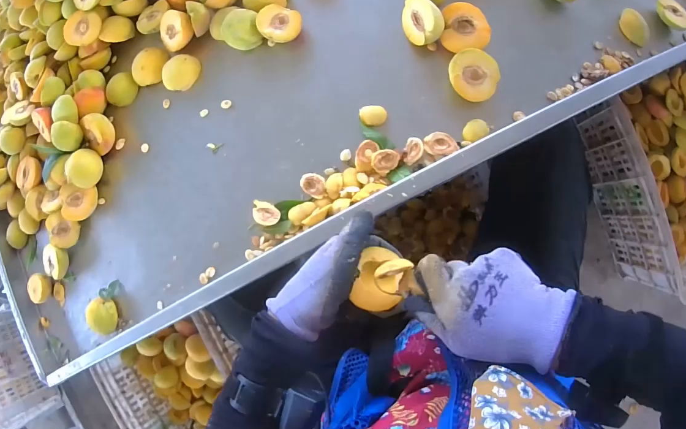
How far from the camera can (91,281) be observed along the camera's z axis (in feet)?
1.674

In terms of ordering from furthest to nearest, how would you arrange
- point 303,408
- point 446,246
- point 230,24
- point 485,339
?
point 446,246
point 230,24
point 303,408
point 485,339

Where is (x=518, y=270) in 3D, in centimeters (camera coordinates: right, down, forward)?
(14.5, 4.1, 28.2)

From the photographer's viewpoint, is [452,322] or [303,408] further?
[303,408]

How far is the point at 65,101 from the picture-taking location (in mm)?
448

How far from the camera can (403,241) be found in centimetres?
73.8

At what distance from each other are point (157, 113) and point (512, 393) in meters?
0.558

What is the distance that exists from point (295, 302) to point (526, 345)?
0.200 meters

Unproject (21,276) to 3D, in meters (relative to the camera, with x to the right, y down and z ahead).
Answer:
(-0.624, 0.097, 0.526)

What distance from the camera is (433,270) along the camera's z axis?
0.971ft

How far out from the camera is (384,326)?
59.2cm

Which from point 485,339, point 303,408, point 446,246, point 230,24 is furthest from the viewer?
point 446,246

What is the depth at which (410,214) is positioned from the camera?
2.373ft

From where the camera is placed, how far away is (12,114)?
0.462 m

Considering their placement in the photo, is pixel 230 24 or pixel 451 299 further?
pixel 230 24

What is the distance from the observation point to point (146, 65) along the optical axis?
477 millimetres

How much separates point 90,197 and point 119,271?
12.8cm

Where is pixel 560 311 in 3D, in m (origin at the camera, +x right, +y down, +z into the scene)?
(0.173, 0.067, 0.251)

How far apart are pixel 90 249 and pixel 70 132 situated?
0.197 m

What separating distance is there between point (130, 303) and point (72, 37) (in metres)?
0.452

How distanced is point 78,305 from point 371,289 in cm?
51.6

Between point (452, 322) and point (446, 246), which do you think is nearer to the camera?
point (452, 322)

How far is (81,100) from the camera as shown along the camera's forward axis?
462 mm
